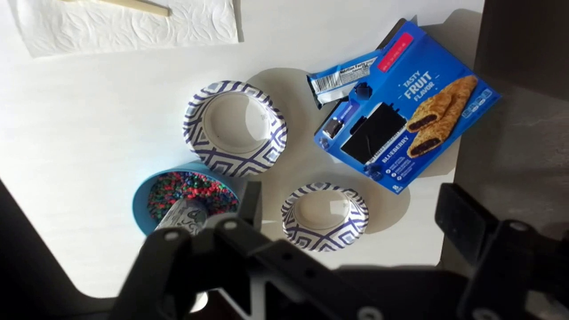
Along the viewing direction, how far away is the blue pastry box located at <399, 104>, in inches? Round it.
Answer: 17
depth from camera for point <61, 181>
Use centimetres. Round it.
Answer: 55
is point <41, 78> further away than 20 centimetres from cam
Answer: Yes
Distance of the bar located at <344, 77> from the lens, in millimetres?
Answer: 433
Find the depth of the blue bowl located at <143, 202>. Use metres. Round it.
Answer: 0.51
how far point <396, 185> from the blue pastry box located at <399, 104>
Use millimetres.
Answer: 133
